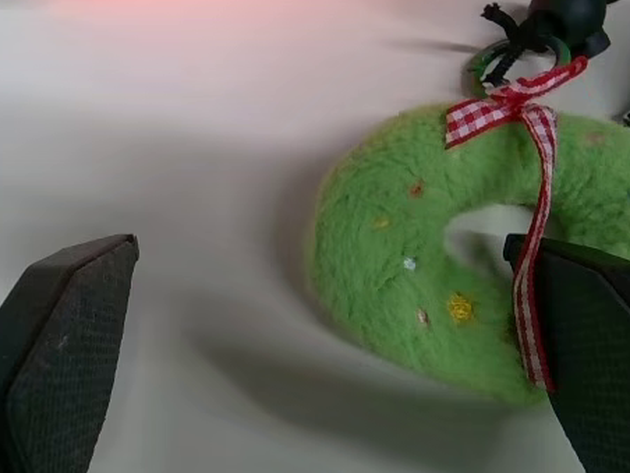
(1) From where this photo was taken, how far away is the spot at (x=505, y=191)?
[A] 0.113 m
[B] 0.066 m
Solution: [A]
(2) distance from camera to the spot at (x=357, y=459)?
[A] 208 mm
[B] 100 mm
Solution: [B]
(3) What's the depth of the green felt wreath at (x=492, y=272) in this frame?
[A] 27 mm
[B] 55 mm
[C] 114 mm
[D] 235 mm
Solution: [C]
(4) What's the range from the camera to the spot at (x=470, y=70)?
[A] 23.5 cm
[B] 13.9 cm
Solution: [B]
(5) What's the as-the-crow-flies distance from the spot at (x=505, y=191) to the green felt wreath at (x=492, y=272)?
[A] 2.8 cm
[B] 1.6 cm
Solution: [B]
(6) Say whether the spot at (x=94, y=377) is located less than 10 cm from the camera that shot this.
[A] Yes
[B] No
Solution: [A]
